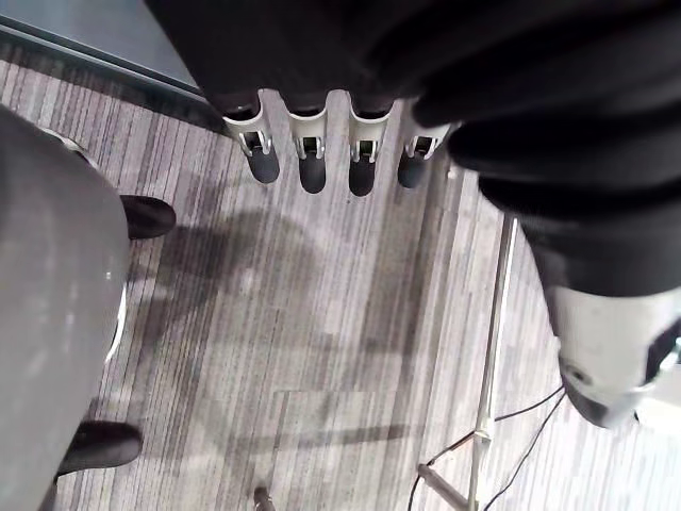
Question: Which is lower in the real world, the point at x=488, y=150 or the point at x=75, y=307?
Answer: the point at x=75, y=307

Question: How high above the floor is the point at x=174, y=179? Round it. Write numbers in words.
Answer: zero centimetres

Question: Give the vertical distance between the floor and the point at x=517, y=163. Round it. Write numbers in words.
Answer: fifty-nine centimetres

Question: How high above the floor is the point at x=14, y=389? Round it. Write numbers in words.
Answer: forty-seven centimetres

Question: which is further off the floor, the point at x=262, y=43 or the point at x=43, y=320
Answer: the point at x=262, y=43

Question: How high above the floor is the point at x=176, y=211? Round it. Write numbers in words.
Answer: zero centimetres

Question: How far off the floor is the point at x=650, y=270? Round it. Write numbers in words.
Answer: sixty centimetres

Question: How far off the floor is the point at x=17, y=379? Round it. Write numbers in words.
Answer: forty-seven centimetres

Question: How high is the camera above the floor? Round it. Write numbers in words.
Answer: sixty-three centimetres

